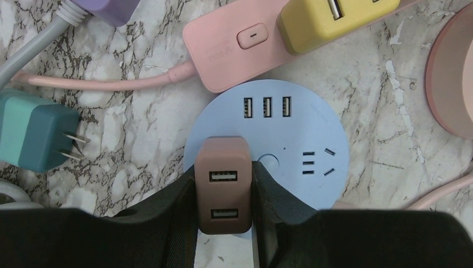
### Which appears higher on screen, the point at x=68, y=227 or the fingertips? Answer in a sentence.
The fingertips are higher in the image.

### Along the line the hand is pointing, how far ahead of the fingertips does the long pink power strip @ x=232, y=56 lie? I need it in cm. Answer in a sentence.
The axial distance from the jaws to the long pink power strip @ x=232, y=56 is 4.6 cm.

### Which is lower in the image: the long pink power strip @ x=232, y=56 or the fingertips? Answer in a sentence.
The fingertips are lower in the image.

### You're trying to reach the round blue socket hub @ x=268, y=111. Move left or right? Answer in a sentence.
With the gripper as reference, the round blue socket hub @ x=268, y=111 sits to the right.

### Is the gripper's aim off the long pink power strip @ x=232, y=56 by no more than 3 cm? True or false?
false

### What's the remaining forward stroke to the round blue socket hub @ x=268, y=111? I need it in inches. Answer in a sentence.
Projected onto the approach axis, the distance from the fingertips to the round blue socket hub @ x=268, y=111 comes to 1.0 in.

